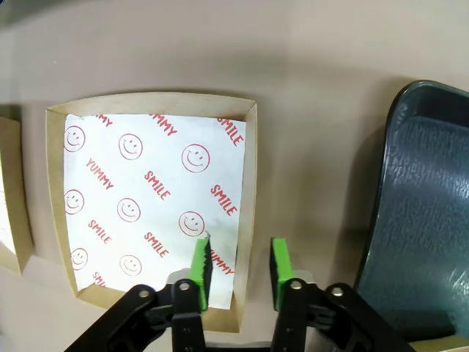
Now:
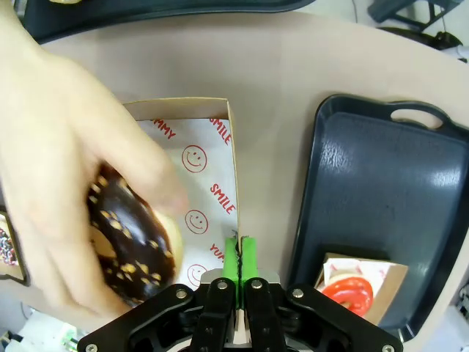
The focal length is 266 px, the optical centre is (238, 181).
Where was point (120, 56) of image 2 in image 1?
[36, 43]
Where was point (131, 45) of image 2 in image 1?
[50, 23]
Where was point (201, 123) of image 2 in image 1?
moved
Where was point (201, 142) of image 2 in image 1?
moved
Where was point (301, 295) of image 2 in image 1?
on the gripper
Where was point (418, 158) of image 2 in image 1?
out of view
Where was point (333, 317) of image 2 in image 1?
on the gripper
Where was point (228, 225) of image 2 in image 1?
moved
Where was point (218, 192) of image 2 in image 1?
moved
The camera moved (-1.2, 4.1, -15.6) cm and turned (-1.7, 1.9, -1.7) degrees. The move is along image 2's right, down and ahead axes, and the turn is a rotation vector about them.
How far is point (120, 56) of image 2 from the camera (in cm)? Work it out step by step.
Match in image 1: (36, 43)
Lens distortion: too large to triangulate
Depth ≈ 29.7 cm
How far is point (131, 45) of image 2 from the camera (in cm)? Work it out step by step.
Match in image 1: (50, 23)
Lens distortion: too large to triangulate
Depth ≈ 29.2 cm
